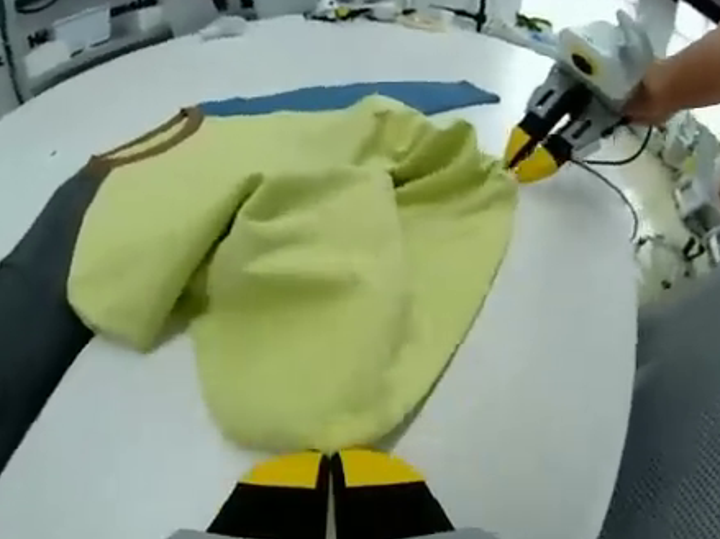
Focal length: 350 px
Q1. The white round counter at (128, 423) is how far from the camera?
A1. 4.9 in

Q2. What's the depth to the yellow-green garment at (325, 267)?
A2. 6.7 in

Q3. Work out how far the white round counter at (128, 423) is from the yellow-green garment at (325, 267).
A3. 4.9 in

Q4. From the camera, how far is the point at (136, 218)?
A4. 8.3 in

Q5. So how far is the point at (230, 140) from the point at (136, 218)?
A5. 5.0 in

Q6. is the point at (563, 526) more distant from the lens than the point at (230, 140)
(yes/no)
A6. no

